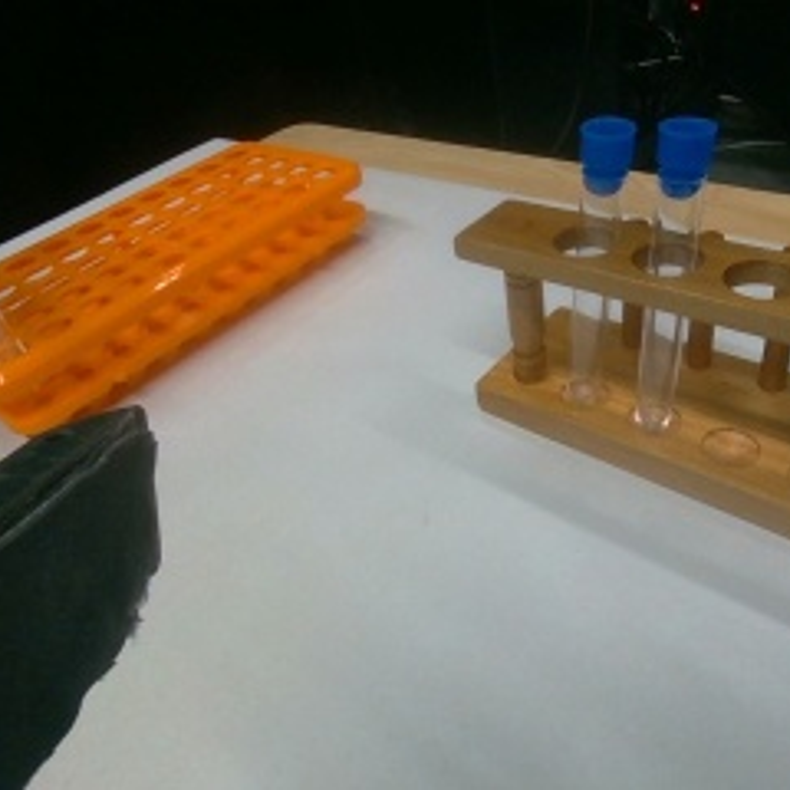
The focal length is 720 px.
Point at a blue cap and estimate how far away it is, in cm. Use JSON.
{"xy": [607, 133], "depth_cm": 21.9}
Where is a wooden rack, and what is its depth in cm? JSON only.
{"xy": [768, 446], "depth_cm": 25.3}
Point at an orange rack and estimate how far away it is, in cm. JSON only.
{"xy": [146, 274], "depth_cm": 36.9}
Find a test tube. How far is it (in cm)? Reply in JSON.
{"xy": [686, 133], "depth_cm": 20.2}
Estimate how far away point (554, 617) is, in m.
0.232
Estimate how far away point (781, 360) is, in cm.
26.5
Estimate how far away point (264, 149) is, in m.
0.479
